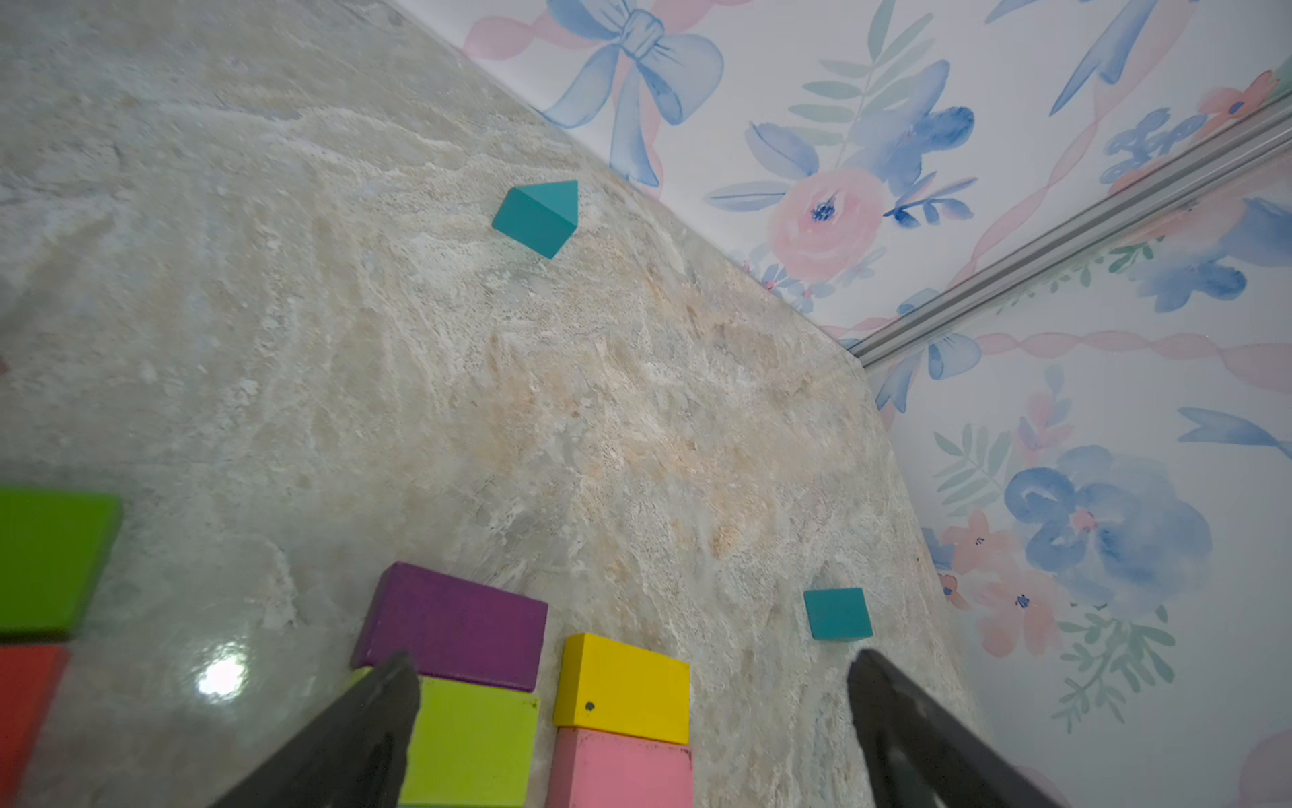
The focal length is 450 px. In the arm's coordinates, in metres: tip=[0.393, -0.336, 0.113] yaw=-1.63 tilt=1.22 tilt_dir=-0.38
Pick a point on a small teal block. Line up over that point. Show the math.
Small teal block: pixel (535, 217)
Going straight down, the gripper lands at: (469, 701)
Offset right in the image: about -0.016 m, after correcting for the viewing angle (in raw pixels, the point is right of the landing spot)
Offset up in the image: about 0.221 m
Image right, in the arm's axes = (cos(yaw), sin(yaw)) = (cos(-1.63), sin(-1.63)) = (-0.059, -0.998)
Image up, in the arm's axes = (-sin(yaw), cos(yaw)) = (0.998, -0.059)
Move = offset right * image right + offset up * image up = -0.016 * (-0.059, -0.998) + 0.221 * (0.998, -0.059) = (0.222, 0.003) m
Goal = tip + move = (0.393, -0.336) + (0.222, 0.003) = (0.615, -0.333) m
Length of the move = sqrt(0.222^2 + 0.003^2) = 0.222 m
Already lined up (within 0.02 m)? 0.222 >= 0.02, so no
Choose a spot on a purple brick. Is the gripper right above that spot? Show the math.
Purple brick: pixel (468, 629)
Going straight down, the gripper lands at: (469, 701)
Offset right in the image: about -0.004 m
Offset up in the image: about 0.020 m
Image right, in the arm's axes = (cos(yaw), sin(yaw)) = (cos(-1.63), sin(-1.63)) = (-0.059, -0.998)
Image up, in the arm's axes = (-sin(yaw), cos(yaw)) = (0.998, -0.059)
Move = offset right * image right + offset up * image up = -0.004 * (-0.059, -0.998) + 0.020 * (0.998, -0.059) = (0.020, 0.003) m
Goal = tip + move = (0.393, -0.336) + (0.020, 0.003) = (0.413, -0.333) m
Length of the move = sqrt(0.020^2 + 0.003^2) = 0.02022 m
Lined up (within 0.02 m)? 0.02022 >= 0.02, so no
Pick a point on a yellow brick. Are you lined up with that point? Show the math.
Yellow brick: pixel (626, 688)
Going straight down, the gripper lands at: (469, 701)
Offset right in the image: about 0.065 m
Offset up in the image: about 0.007 m
Image right, in the arm's axes = (cos(yaw), sin(yaw)) = (cos(-1.63), sin(-1.63)) = (-0.059, -0.998)
Image up, in the arm's axes = (-sin(yaw), cos(yaw)) = (0.998, -0.059)
Move = offset right * image right + offset up * image up = 0.065 * (-0.059, -0.998) + 0.007 * (0.998, -0.059) = (0.003, -0.065) m
Goal = tip + move = (0.393, -0.336) + (0.003, -0.065) = (0.396, -0.401) m
Length of the move = sqrt(0.003^2 + (-0.065)^2) = 0.065 m
Lined up (within 0.02 m)? 0.065 >= 0.02, so no
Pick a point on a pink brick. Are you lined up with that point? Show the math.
Pink brick: pixel (607, 769)
Going straight down, the gripper lands at: (469, 701)
Offset right in the image: about 0.057 m
Offset up in the image: about -0.018 m
Image right, in the arm's axes = (cos(yaw), sin(yaw)) = (cos(-1.63), sin(-1.63)) = (-0.059, -0.998)
Image up, in the arm's axes = (-sin(yaw), cos(yaw)) = (0.998, -0.059)
Move = offset right * image right + offset up * image up = 0.057 * (-0.059, -0.998) + (-0.018) * (0.998, -0.059) = (-0.021, -0.056) m
Goal = tip + move = (0.393, -0.336) + (-0.021, -0.056) = (0.372, -0.392) m
Length of the move = sqrt((-0.021)^2 + (-0.056)^2) = 0.060 m
Lined up (within 0.02 m)? 0.060 >= 0.02, so no
